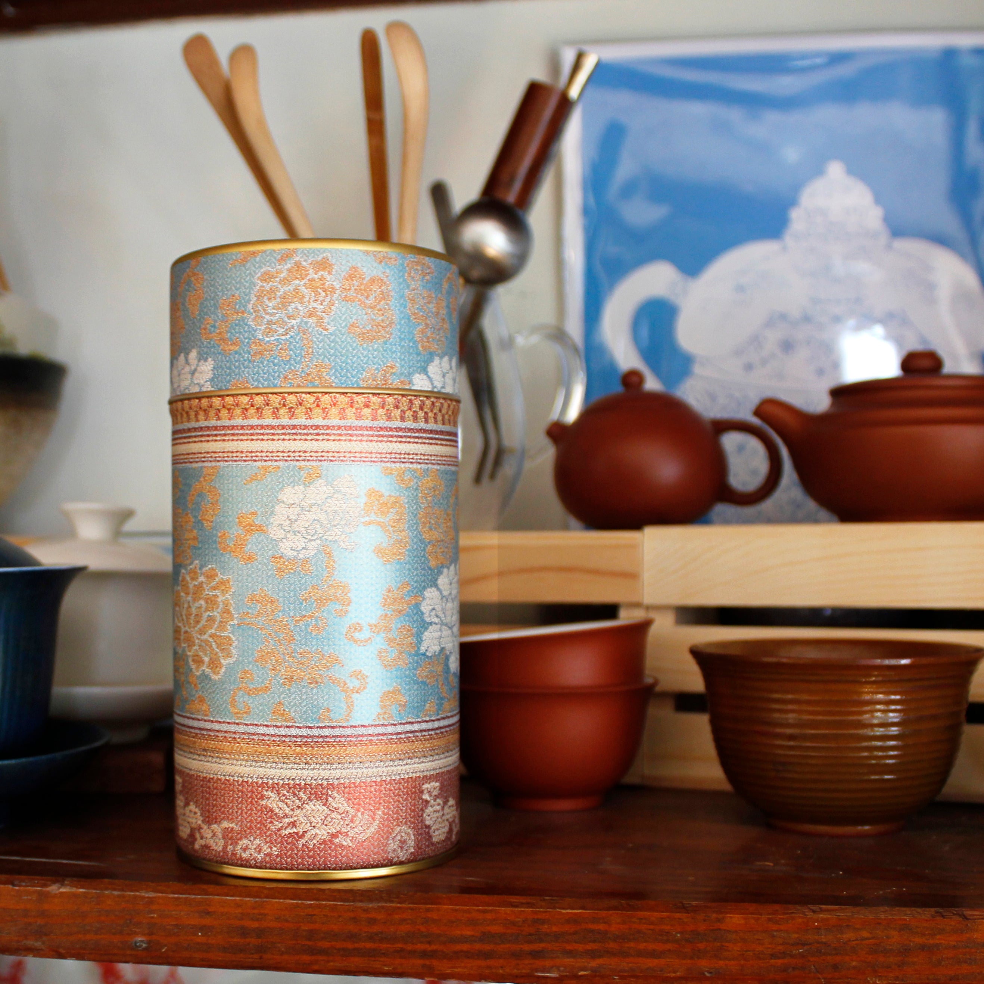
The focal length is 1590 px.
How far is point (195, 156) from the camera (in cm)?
76.2
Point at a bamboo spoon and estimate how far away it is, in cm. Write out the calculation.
Pixel: (411, 121)
Opposite edges: (407, 25), (411, 243)
Span in pixels = sqrt((411 - 407)**2 + (243 - 25)**2) = 218 px
Physical span ~ 9.0 cm
Distance from the camera = focal length * physical span / span in pixels = 1590 * 9.0 / 218 = 65.6 cm
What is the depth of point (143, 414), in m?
0.763
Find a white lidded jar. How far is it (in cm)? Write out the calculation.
Pixel: (110, 624)
Opposite edges: (98, 504), (124, 740)
Span in pixels = sqrt((124 - 98)**2 + (740 - 504)**2) = 237 px
Physical span ~ 9.0 cm
Distance from the camera = focal length * physical span / span in pixels = 1590 * 9.0 / 237 = 60.4 cm
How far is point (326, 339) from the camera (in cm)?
46.9
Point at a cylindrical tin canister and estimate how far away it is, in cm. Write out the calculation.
Pixel: (314, 560)
Opposite edges: (314, 240), (319, 875)
Span in pixels = sqrt((319 - 314)**2 + (875 - 240)**2) = 635 px
Physical span ~ 18.8 cm
Distance from the camera = focal length * physical span / span in pixels = 1590 * 18.8 / 635 = 47.1 cm
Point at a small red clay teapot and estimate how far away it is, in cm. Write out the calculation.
Pixel: (650, 460)
Opposite edges: (557, 458), (781, 463)
Span in pixels = sqrt((781 - 557)**2 + (463 - 458)**2) = 224 px
Physical span ~ 8.6 cm
Distance from the camera = focal length * physical span / span in pixels = 1590 * 8.6 / 224 = 61.0 cm
